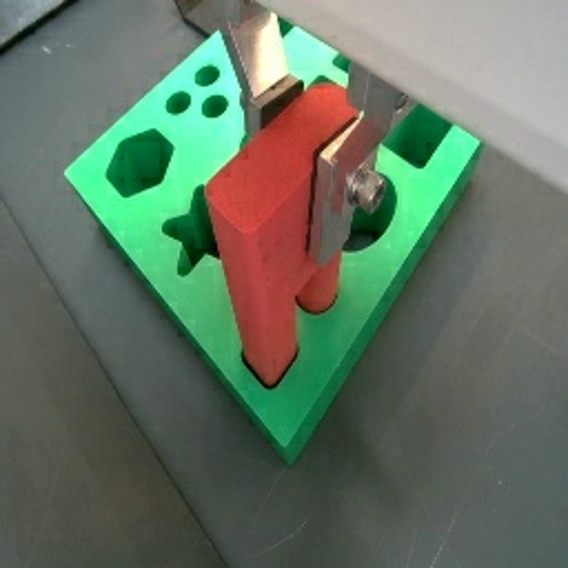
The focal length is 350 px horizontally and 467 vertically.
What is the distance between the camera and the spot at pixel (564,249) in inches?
10 inches.
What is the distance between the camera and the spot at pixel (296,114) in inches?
5 inches.
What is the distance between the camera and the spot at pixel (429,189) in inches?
9 inches.
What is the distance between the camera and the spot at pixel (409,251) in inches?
8 inches.
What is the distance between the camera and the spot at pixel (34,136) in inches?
14 inches.
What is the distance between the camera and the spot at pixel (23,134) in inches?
14 inches.
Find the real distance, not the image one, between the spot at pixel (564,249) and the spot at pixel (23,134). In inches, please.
20 inches.
